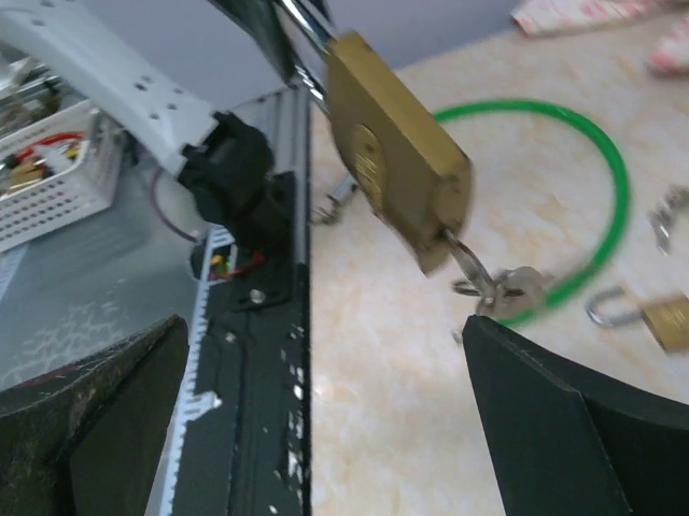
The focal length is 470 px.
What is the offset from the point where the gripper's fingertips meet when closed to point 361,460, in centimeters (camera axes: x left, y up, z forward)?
(-1.8, -13.5, 20.9)

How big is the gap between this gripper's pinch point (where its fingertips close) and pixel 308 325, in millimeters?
314

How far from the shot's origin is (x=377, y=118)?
117 mm

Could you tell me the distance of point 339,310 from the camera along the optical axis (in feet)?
1.48

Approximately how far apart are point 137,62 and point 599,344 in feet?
1.49

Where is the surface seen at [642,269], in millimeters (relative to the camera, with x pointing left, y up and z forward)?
(-239, -9, 372)

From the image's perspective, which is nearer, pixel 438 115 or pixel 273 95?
pixel 438 115

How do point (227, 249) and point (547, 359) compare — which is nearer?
point (547, 359)

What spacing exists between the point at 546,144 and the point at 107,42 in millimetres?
433

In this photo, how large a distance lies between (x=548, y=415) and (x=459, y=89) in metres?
0.56

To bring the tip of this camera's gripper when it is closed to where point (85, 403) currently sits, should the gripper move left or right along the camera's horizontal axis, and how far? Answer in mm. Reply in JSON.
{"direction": "left", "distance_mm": 44}

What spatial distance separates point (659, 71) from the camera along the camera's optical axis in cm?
49.1

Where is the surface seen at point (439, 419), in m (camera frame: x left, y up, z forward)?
(-0.073, -0.124, 0.356)

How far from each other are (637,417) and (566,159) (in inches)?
17.71

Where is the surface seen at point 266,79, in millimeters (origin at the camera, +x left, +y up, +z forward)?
(122, 280, 727)

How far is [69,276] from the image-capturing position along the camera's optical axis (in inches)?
24.74

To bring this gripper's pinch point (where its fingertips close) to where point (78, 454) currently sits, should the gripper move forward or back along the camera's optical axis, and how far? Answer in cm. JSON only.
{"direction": "back", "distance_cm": 6.5}

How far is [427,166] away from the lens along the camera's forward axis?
0.11m

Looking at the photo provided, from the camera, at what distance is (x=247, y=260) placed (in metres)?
0.52

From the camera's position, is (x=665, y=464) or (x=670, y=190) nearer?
(x=665, y=464)

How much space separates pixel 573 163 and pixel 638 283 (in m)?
0.15

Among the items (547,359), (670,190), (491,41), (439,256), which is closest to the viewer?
(547,359)

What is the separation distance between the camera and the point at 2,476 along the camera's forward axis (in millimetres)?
64

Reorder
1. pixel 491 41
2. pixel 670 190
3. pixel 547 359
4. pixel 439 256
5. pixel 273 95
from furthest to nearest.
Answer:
pixel 273 95 → pixel 491 41 → pixel 670 190 → pixel 439 256 → pixel 547 359

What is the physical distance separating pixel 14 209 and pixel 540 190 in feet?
2.29

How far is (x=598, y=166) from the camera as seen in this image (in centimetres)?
44.7

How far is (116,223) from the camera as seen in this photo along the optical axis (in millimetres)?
671
